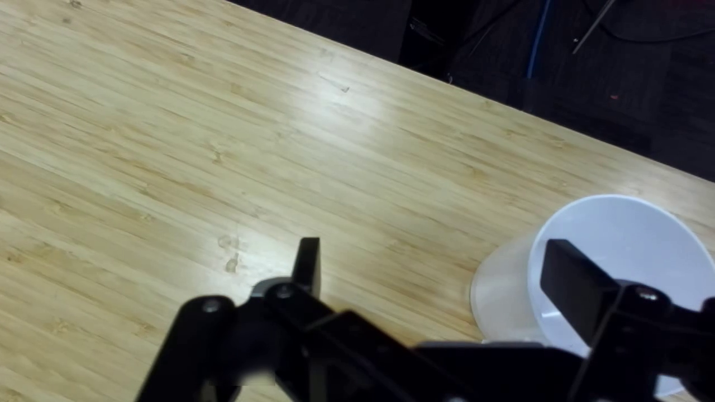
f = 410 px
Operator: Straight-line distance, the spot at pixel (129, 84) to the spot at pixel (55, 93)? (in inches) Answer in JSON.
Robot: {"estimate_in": 1.8}
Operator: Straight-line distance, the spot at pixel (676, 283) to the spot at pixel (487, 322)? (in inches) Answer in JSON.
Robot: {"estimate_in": 3.1}
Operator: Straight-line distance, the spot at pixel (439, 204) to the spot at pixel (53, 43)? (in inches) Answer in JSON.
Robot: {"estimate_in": 10.7}
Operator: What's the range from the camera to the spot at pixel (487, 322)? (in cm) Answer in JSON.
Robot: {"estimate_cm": 20.3}
